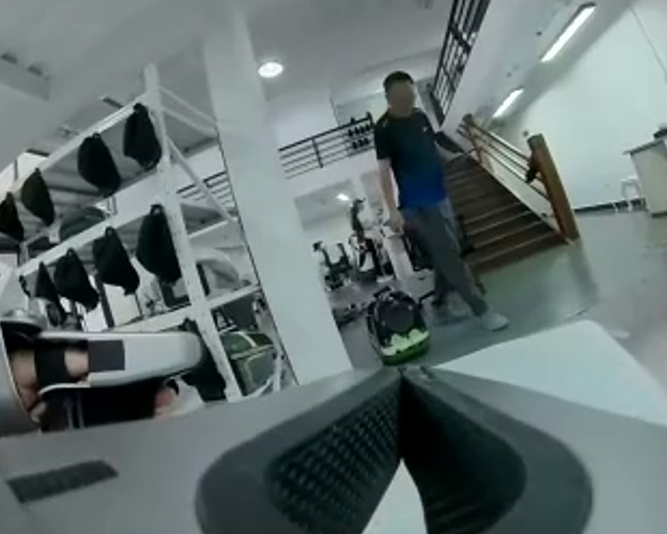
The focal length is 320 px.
<question>Tell me the distance from the camera to the spot at pixel (x=564, y=13). Report lengths in metres. Digits only.</question>
<answer>2.45</answer>
<question>What depth would a depth sensor at the camera report for the spot at pixel (x=573, y=257), in metres? Digits only.</question>
<answer>2.43</answer>
<question>What's the distance between the spot at pixel (x=607, y=386) and the spot at pixel (x=278, y=227), in metres? Digits only.</question>
<answer>1.47</answer>
<question>Does the camera see the spot at pixel (x=607, y=386) at a greater distance than the spot at pixel (x=661, y=65)?</question>
<answer>no</answer>
<question>Depth reading at the spot at pixel (x=278, y=227), in metres? Digits only.</question>
<answer>1.64</answer>
<question>Looking at this photo, what's the depth of the spot at pixel (x=648, y=225), in metres? Digits only.</question>
<answer>2.17</answer>
